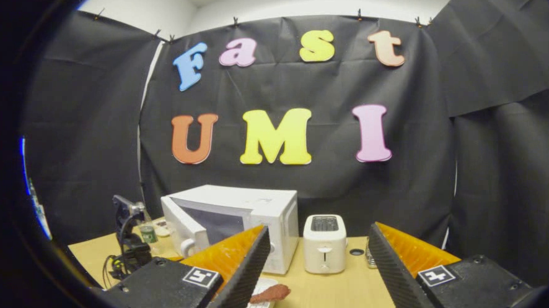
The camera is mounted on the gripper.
The surface at (x=417, y=149) has a depth from the camera of 0.757 m.
From the lens, the microwave located at (x=248, y=219) is about 0.546 m away.
Measured from the camera, the farther of the surface at (x=320, y=167) and the surface at (x=200, y=39) is the surface at (x=200, y=39).
The distance separating the microwave located at (x=248, y=219) and the surface at (x=417, y=149) is roughly 0.814 m.
Measured in 3D, the distance from the surface at (x=273, y=8) to the surface at (x=302, y=4) is 0.219 m.
